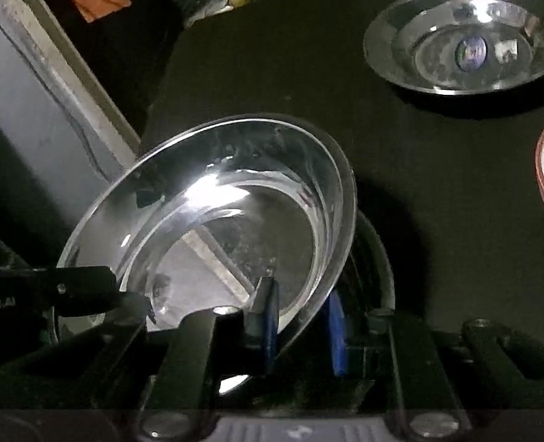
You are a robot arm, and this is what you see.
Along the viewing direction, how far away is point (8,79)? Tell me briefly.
The depth at point (8,79) is 0.843m.
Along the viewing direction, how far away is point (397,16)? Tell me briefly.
The depth at point (397,16) is 0.335m.
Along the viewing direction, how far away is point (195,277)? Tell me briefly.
The depth at point (195,277) is 0.224m.
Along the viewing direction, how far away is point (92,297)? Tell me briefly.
The depth at point (92,297) is 0.204m.
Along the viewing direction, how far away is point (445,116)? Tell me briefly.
The depth at point (445,116) is 0.278m.
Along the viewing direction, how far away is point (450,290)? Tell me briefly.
The depth at point (450,290) is 0.207m.
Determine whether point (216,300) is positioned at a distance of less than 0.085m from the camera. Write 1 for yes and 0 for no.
0
